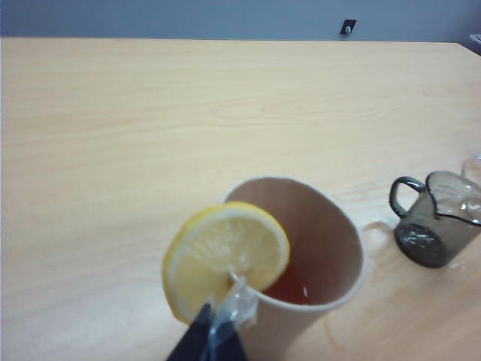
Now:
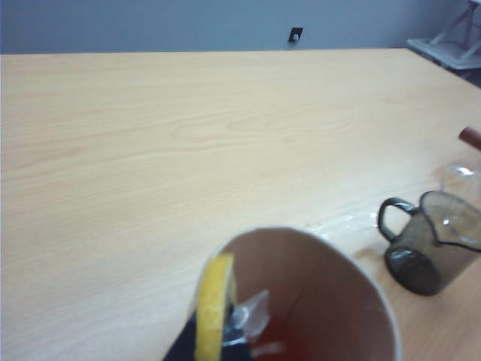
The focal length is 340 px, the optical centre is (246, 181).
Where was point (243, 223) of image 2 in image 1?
hidden
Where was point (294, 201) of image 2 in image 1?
[315, 177]
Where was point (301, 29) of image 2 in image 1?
[354, 21]
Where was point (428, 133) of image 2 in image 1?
[463, 126]
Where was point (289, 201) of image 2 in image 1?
[311, 176]
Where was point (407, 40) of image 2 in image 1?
[470, 35]
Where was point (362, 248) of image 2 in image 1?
[374, 221]
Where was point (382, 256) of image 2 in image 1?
[392, 230]
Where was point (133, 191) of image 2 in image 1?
[174, 156]
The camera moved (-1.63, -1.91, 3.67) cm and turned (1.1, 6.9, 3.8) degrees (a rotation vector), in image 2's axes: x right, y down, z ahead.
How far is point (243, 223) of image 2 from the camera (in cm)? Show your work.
Match in image 1: hidden, so can't triangulate
Estimated depth: about 27.4 cm
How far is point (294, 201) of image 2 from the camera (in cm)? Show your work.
Match in image 1: (315, 177)
Lens distortion: small
Corrected for the turn = (315, 177) rotated by (-1.1, -6.9, -3.8) degrees = (273, 180)
Shift in x = 273 - 294 = -21 px
Pixels from centre = 273 - 246 = 27 px
Depth = (focal length * move right - pixels from centre * move ahead) / shift = (340 * (-1.63) - 27 * 3.67) / (-21) = (-554.2 - 99.09) / (-21) = -653.29 / (-21) = 31.1 cm
